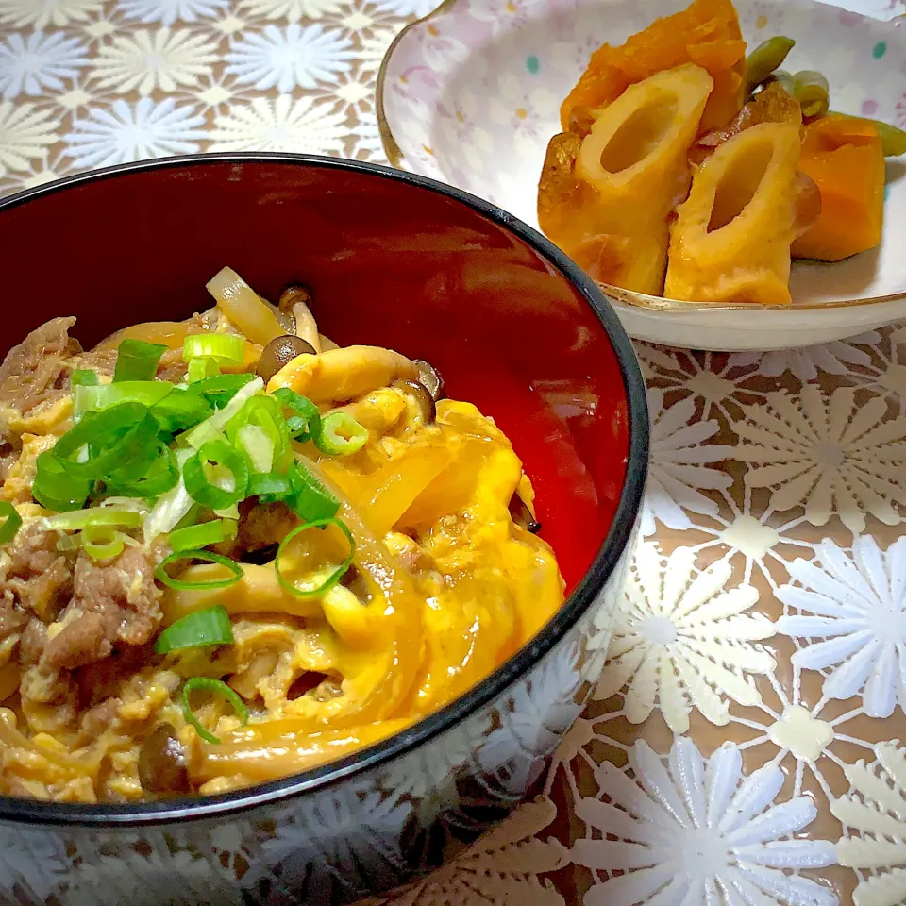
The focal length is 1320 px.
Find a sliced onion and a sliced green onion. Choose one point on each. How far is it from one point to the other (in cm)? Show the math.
Sliced onion: pixel (243, 307), depth ≈ 28.4 cm
Sliced green onion: pixel (109, 443), depth ≈ 24.0 cm
Offset across the image ≈ 3.4 cm
Depth offset = 28.4 - 24.0 = 4.4 cm
Total distance = √(offset across the image² + depth offset²) = √(3.4² + 4.4²) = 5.6 cm
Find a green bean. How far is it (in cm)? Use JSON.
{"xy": [766, 59], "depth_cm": 36.8}
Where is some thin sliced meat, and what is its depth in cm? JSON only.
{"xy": [106, 610], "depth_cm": 22.7}
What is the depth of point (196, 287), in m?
0.295
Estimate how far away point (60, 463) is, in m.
0.238
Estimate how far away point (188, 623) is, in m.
0.230
